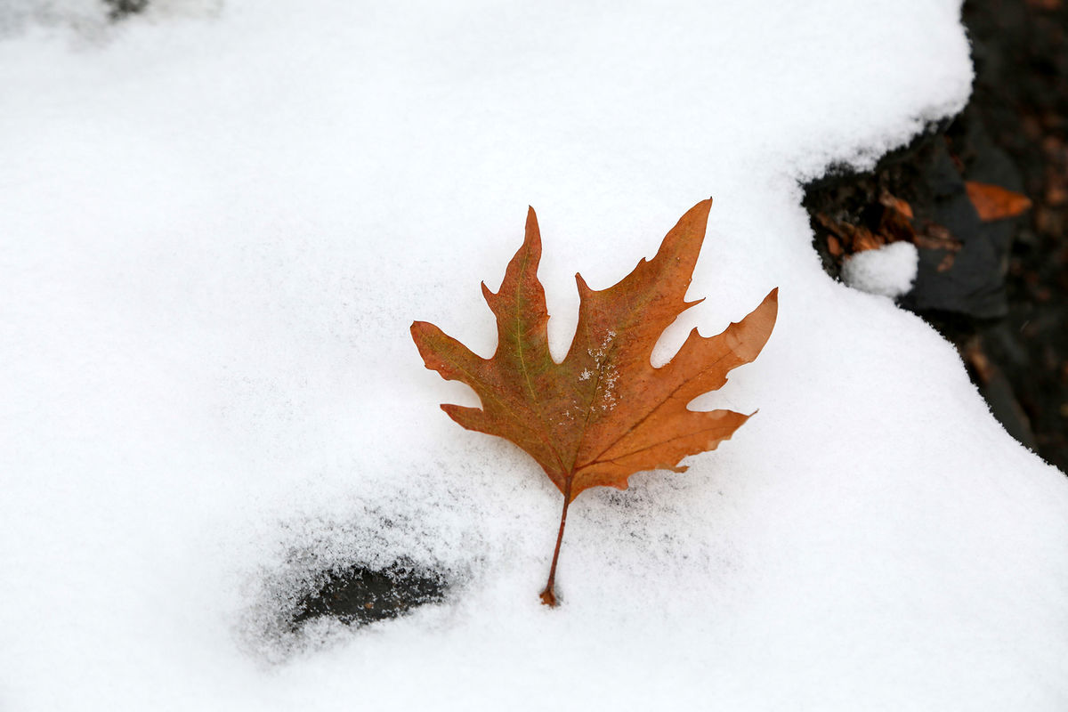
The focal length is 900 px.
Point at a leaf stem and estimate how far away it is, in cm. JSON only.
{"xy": [555, 553], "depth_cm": 35.8}
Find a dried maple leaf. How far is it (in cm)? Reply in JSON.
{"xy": [600, 369], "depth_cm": 37.1}
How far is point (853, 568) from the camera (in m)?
0.38
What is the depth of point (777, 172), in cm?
44.8
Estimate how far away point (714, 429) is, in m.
0.35
